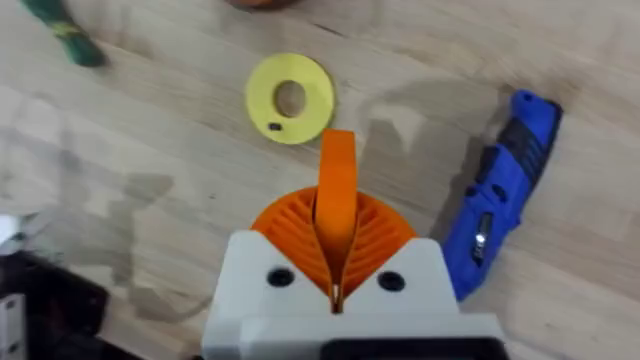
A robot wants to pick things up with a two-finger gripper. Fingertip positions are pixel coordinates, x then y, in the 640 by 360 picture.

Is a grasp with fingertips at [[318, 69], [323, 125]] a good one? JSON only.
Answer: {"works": false, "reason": "too_narrow"}

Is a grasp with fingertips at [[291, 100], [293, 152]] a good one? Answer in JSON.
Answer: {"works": true}

